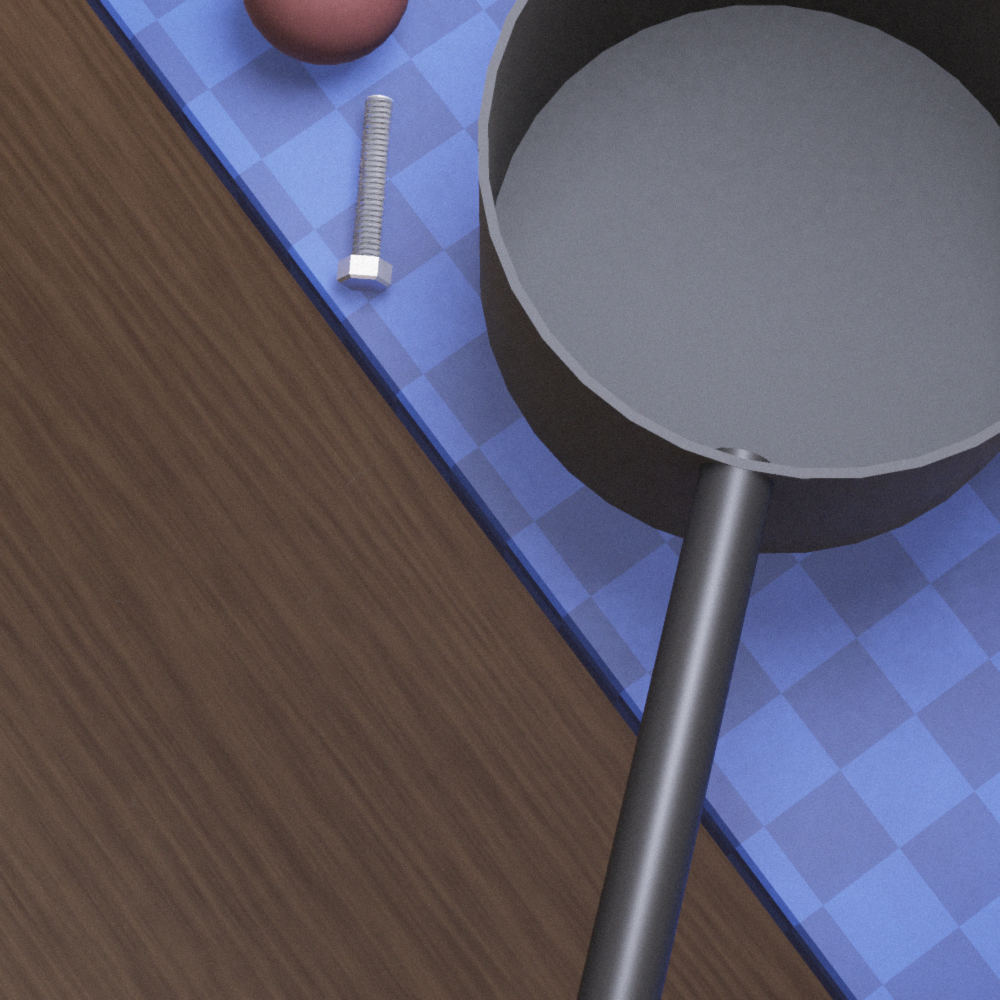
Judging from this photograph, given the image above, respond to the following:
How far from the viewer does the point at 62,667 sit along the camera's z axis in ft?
5.438

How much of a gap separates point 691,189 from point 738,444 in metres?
0.089

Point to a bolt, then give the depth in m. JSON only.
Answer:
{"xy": [370, 202], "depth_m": 0.920}

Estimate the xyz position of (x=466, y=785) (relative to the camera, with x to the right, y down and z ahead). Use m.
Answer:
(-0.020, 0.169, 1.648)

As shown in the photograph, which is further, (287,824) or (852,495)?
(287,824)

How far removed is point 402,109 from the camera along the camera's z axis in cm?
94.0

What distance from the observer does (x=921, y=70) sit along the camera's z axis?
0.944 metres

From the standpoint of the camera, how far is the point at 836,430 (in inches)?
35.98

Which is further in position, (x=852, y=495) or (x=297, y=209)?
(x=297, y=209)

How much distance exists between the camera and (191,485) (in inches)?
66.36

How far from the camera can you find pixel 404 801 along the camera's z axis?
164.5 centimetres

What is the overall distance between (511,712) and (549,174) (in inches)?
30.11

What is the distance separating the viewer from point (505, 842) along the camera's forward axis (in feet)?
5.384

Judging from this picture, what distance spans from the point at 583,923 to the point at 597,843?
1.88 inches

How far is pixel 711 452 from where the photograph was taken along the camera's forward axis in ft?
2.612

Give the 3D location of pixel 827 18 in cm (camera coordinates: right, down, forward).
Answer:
(11.2, -16.4, 94.7)

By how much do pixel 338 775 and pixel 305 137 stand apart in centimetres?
76.7

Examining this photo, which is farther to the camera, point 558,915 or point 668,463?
point 558,915
